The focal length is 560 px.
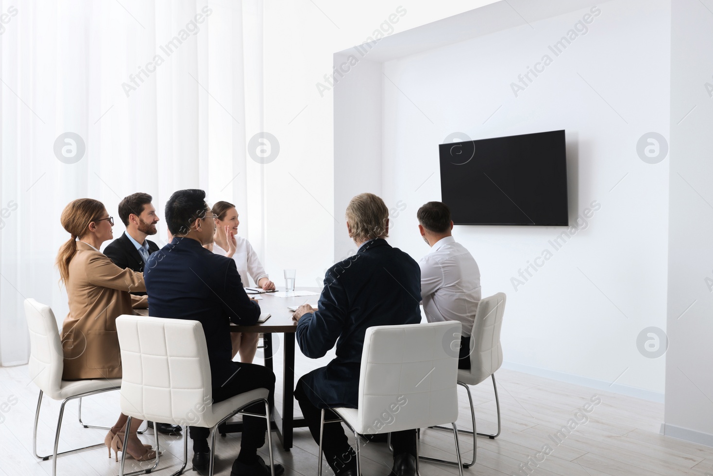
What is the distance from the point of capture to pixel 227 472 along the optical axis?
8.91 ft

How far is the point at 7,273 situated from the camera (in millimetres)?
4603

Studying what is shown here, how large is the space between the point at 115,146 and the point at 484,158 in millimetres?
3232

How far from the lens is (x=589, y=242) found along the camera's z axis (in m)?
4.15

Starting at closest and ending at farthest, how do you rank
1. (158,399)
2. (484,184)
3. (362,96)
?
(158,399), (484,184), (362,96)

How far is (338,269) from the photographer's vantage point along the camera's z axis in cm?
226

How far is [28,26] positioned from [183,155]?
1577 mm

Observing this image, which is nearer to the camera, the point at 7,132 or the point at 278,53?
the point at 7,132

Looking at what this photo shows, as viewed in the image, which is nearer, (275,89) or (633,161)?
(633,161)

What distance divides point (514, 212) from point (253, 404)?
2.82m

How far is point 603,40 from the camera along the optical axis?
4040mm

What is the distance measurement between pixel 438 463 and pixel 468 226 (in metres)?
2.55

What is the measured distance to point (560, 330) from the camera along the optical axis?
434 centimetres

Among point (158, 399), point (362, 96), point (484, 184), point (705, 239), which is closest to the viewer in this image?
point (158, 399)

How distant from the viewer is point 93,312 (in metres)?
2.65

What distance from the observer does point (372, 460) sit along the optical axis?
283 cm

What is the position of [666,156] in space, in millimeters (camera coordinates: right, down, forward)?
(2064, -544, 3754)

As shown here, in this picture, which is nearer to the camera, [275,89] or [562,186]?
[562,186]

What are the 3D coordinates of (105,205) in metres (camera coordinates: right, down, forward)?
(-2.24, -0.29, 5.07)

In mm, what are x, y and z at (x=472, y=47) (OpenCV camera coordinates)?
(1004, -1644, 4905)

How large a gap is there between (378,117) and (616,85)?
7.94 ft

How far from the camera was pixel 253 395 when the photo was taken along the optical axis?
96.3 inches

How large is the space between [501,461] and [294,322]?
1302mm
